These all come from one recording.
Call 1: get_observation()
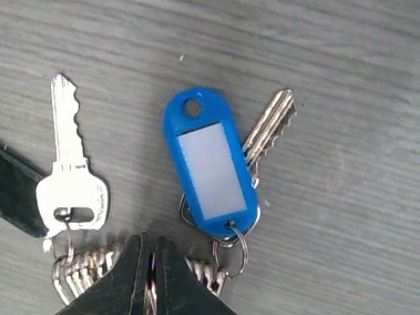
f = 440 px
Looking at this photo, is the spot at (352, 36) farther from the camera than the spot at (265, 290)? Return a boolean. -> False
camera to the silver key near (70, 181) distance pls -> 5.7 inches.
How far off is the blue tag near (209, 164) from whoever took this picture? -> 5.4 inches.
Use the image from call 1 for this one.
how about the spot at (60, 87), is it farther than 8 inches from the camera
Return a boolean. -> False
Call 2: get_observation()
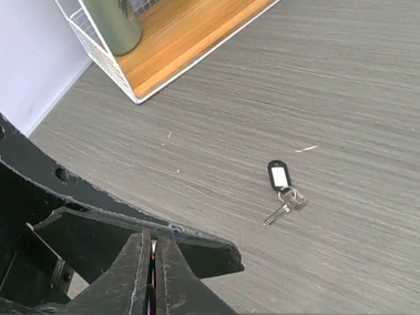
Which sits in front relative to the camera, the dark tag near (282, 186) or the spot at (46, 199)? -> The spot at (46, 199).
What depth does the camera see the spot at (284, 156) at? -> 20.8 inches.
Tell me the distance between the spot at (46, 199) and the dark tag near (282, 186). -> 14.1 inches.
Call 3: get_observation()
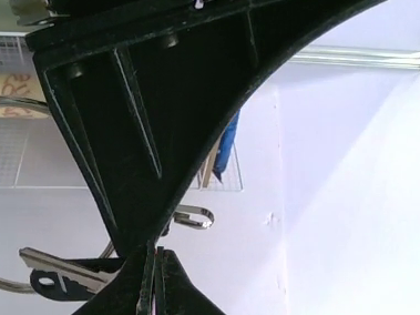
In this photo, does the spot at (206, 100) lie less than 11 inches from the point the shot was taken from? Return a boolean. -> True
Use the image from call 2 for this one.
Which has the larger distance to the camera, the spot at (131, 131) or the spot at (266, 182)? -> The spot at (131, 131).
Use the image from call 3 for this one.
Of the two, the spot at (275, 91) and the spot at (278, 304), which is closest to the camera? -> The spot at (278, 304).
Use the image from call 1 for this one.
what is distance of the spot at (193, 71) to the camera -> 5.3 inches.
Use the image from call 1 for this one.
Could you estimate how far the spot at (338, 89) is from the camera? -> 5.2 inches.
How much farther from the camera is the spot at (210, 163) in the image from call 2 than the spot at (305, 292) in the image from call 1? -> 15.7 inches.
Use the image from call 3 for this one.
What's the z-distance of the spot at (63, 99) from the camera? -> 5.3 inches.
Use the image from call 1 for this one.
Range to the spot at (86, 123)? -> 5.5 inches.
